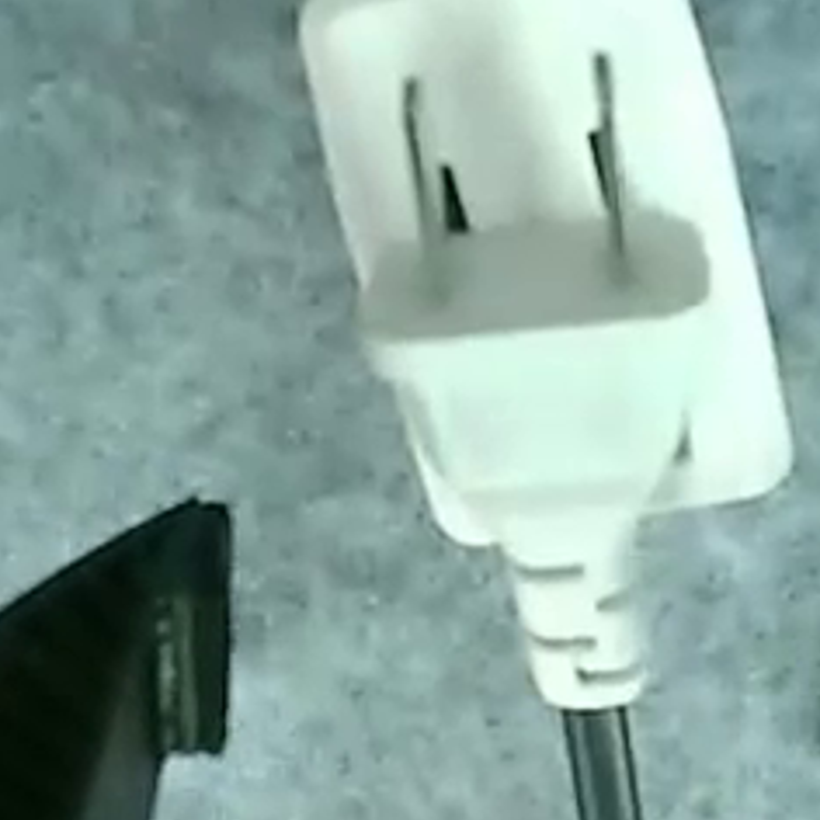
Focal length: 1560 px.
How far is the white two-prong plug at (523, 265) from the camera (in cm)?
11.9
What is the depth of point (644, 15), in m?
0.12
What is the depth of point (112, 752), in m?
0.10
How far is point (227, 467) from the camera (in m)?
0.15
